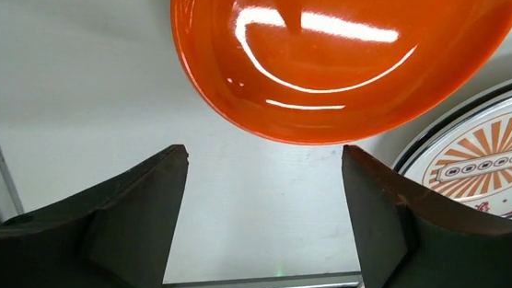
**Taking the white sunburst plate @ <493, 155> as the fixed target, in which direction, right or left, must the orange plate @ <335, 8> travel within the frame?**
Right

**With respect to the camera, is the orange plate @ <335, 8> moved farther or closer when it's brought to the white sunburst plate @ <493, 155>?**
Farther

